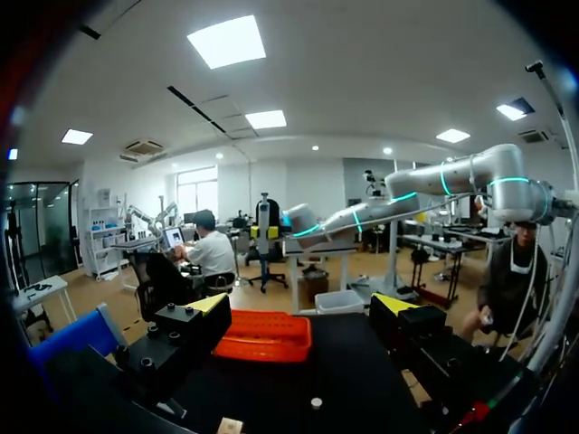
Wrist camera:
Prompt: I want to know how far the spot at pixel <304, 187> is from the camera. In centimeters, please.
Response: 521.1 cm

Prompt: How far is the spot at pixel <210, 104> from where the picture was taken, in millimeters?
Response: 2011 mm

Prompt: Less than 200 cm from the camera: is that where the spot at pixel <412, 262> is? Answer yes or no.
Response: No

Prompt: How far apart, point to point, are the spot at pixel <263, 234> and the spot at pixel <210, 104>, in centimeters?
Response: 254.1 cm

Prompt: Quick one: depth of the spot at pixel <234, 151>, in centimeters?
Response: 403.2 cm

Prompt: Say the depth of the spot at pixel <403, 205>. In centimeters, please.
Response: 58.1 cm

